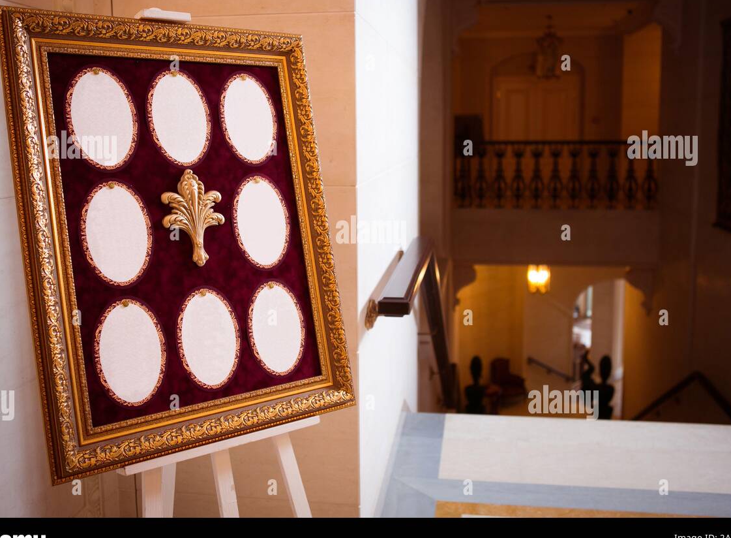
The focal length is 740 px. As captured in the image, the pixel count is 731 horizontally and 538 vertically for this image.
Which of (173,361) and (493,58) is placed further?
(493,58)

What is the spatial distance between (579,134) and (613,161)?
3.89 meters

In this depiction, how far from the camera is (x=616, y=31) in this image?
11.9m

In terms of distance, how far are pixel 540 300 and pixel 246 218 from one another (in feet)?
43.4

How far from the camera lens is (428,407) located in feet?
22.8

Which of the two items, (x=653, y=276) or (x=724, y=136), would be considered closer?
(x=724, y=136)

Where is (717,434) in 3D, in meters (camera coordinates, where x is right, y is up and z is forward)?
(1.76, -0.83, 3.71)

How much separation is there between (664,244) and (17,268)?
8202 millimetres

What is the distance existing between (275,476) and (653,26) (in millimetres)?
11620

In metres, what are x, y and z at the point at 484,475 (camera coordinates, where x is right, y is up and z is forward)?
(0.50, -0.88, 3.15)

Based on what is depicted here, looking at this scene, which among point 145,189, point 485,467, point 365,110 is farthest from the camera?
point 485,467

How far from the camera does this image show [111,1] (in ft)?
7.77

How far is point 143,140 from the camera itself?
64.5 inches

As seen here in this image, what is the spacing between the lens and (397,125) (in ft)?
11.8

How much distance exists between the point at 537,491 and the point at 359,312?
3.83 feet

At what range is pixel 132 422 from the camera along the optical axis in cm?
156

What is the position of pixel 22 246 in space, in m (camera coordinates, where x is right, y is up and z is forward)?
(-0.68, 0.04, 1.47)

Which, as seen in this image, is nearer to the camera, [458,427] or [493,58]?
[458,427]

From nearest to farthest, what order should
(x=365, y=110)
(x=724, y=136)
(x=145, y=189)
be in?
(x=145, y=189), (x=365, y=110), (x=724, y=136)

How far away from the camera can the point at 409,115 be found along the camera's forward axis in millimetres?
4262

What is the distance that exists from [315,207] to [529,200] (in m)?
9.99

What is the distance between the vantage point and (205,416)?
1.64 meters

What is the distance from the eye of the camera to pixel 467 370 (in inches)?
524
